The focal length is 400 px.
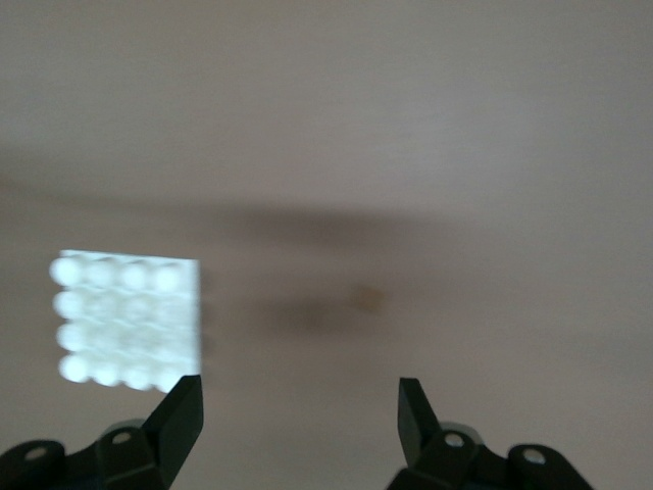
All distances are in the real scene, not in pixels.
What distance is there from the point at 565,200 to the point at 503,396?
175mm

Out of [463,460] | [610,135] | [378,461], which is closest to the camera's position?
[463,460]

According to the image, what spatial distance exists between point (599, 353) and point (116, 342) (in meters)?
0.430

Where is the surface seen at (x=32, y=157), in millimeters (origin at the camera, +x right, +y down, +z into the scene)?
(-270, -81, 355)

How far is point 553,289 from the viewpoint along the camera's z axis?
1.060 feet

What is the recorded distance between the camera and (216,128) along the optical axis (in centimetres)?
33.1

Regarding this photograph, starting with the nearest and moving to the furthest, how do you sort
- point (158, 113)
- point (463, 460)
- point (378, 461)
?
point (463, 460) → point (158, 113) → point (378, 461)

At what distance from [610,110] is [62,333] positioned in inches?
20.17

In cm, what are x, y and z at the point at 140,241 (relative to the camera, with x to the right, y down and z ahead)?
(-17.2, -0.5, 35.8)

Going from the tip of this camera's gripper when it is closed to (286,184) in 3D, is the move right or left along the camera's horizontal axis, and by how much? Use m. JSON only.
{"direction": "left", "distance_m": 0.025}

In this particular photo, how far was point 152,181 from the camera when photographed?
0.346 m

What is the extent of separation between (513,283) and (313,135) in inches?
8.09

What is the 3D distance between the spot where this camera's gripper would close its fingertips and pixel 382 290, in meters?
0.186

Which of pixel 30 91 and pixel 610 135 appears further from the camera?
pixel 30 91

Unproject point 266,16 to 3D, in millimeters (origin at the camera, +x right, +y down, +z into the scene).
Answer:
(-49, -182, 311)

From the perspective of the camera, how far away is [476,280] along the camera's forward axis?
0.329 metres

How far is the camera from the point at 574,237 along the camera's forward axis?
1.030 feet

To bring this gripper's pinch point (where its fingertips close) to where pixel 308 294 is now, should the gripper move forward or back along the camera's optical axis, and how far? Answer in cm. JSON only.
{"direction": "forward", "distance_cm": 18.4}

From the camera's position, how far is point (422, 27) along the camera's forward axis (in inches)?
11.79

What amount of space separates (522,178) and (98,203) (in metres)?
0.366

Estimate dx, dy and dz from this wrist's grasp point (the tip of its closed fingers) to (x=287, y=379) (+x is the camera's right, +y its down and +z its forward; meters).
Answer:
(-0.028, 0.063, 0.201)

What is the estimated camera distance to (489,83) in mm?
301

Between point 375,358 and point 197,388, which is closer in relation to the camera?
point 197,388

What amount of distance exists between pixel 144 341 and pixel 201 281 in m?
0.081

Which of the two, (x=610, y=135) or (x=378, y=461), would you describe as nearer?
(x=610, y=135)

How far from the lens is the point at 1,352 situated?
1.300ft

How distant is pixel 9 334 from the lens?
0.391 metres
